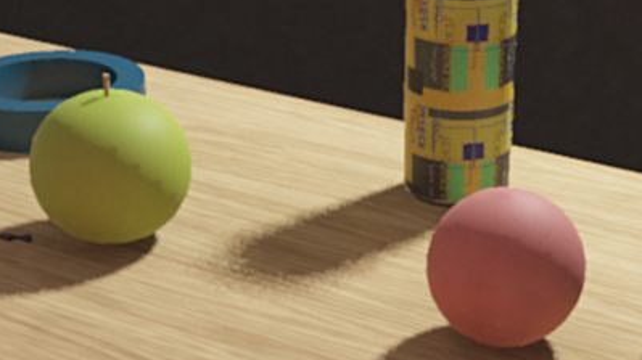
Q: I'm wondering how far the point at 53,211 is from the can at 459,58. (in cm) Number only.
A: 20.1
Q: I'm wondering how far the point at 507,310 is from the point at 66,201. (in cm) Number only.
A: 21.6
Q: I'm wondering how far the point at 155,208 is from the point at 65,130. (in cm) Number only.
A: 5.3
Q: I'm wondering how far the point at 2,135 is from the point at 156,10. (in cm) Number only.
A: 57.0
Q: Camera-wise, the point at 507,310 or the can at 459,58, which is closer?
A: point at 507,310
